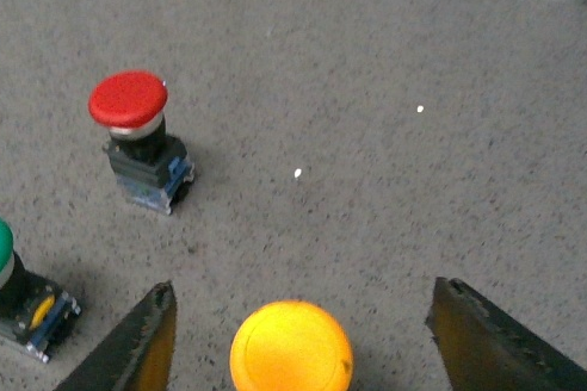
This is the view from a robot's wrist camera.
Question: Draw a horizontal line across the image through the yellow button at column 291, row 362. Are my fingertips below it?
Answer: No

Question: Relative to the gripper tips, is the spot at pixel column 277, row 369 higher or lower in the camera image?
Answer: Lower

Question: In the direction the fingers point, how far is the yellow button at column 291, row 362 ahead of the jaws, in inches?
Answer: Around 0.9 inches

